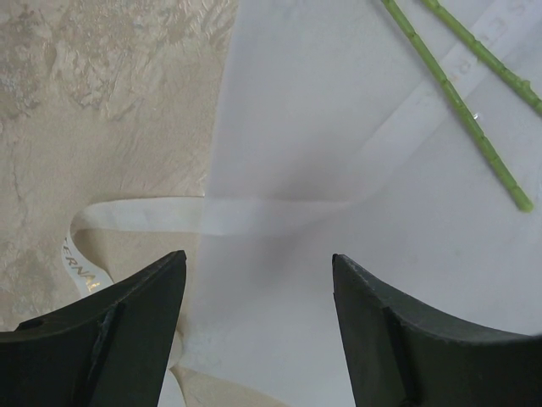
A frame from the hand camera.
Input: how much distance between gripper fingers and the paper at (315, 127)
A rough figure will do.
Output: 96 millimeters.
